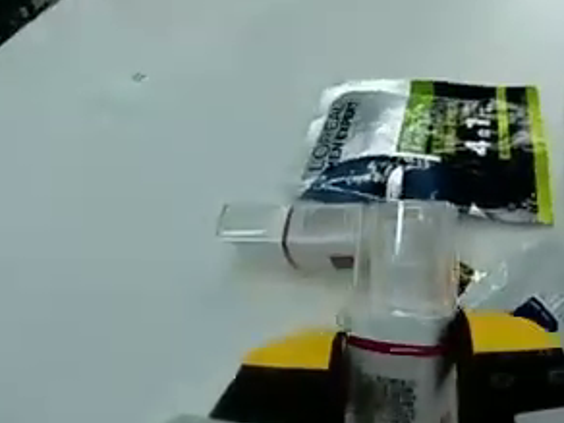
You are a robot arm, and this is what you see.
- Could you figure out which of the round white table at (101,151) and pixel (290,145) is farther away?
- the round white table at (101,151)
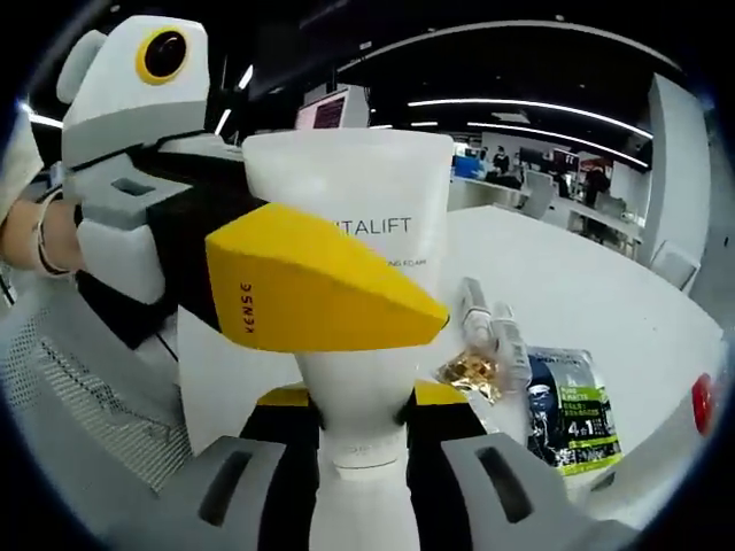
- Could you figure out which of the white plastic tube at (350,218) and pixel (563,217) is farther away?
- pixel (563,217)
